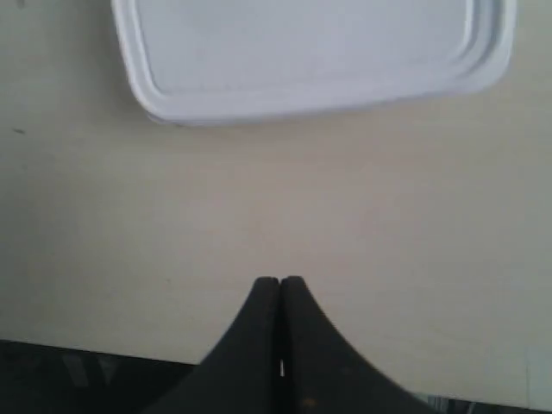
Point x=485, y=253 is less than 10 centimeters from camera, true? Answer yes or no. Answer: No.
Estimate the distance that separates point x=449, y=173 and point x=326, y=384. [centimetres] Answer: 20.5 centimeters.
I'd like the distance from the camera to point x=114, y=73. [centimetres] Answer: 31.6 centimeters.
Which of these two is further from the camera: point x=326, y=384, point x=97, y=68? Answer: Point x=97, y=68.
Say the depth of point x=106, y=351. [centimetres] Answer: 38.1 centimeters.
